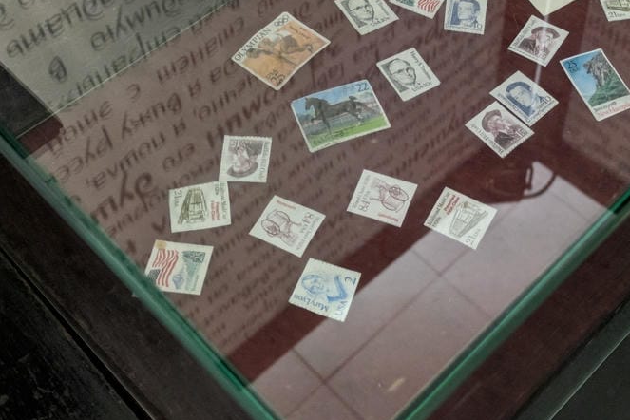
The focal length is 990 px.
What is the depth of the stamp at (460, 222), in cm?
44.7
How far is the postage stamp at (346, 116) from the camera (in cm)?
47.8
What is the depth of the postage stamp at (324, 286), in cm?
41.4
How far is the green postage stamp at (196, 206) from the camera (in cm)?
43.5
